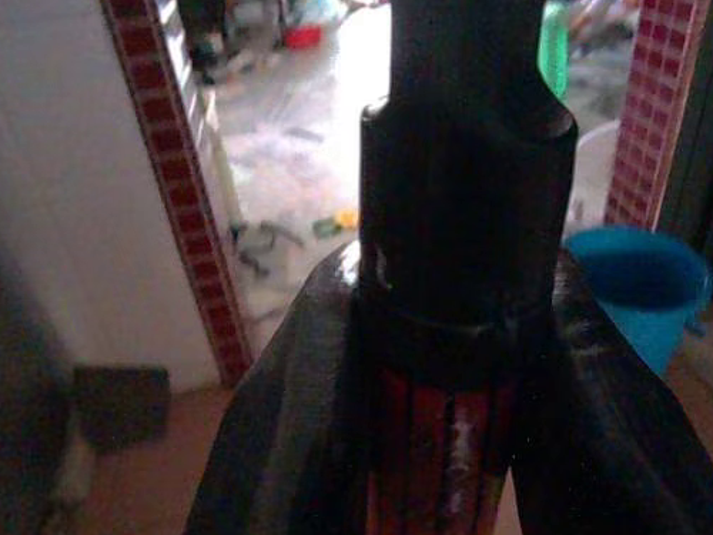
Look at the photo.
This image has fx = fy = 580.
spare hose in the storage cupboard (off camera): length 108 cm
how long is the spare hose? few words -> 108 cm
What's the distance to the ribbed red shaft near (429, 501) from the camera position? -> Approx. 0.079 m
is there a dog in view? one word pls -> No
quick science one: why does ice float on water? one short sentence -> Ice is less dense than liquid water, so it floats.
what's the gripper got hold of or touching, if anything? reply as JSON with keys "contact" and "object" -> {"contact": true, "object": "thick dark shaft with a ribbed red lower section"}
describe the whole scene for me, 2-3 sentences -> A doorway with red tiled edging opens from a dim tiled room onto a brighter area with assorted clutter on the floor. A blue bucket stands on the right near the door. Dark gripper fingers and an upright shaft fill the middle of the foreground.
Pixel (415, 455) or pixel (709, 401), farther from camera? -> Pixel (709, 401)
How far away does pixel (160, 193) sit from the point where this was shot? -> Approx. 0.931 m
